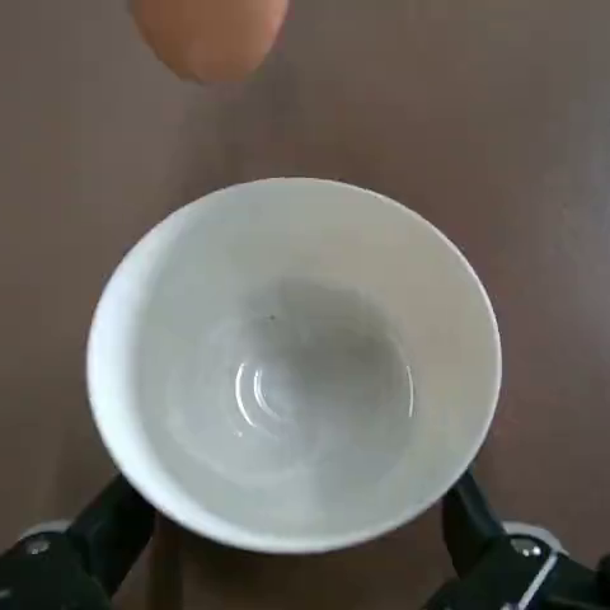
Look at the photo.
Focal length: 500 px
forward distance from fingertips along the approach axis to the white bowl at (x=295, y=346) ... 1.5 inches
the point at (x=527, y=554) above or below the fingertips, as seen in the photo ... below
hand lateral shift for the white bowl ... 0.2 inches to the left
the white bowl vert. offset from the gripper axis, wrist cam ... 1.3 inches up
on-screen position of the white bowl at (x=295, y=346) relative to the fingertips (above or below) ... above
